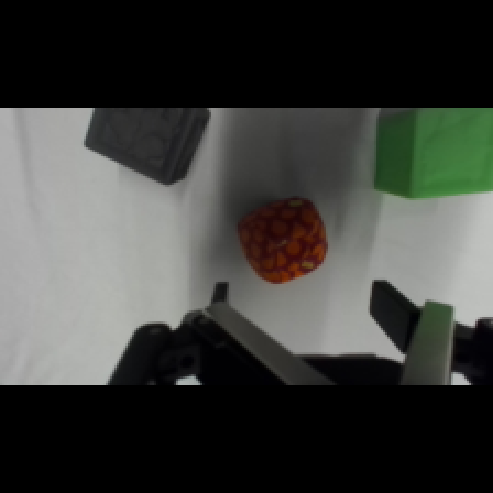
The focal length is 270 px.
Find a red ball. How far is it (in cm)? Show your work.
Location: (285, 240)
Endpoints: (246, 259), (323, 220)
Apparent size = sqrt((323 - 246)^2 + (259 - 220)^2) = 86 px
True size ≈ 6.3 cm
Depth = focal length * true size / apparent size = 270 * 6.3 / 86 = 19.8 cm
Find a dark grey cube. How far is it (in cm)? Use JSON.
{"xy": [148, 137], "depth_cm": 16.2}
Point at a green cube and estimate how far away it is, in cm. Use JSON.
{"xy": [434, 148], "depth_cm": 17.0}
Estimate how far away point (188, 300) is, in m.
0.252
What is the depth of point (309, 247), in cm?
19.4
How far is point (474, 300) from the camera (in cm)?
25.7
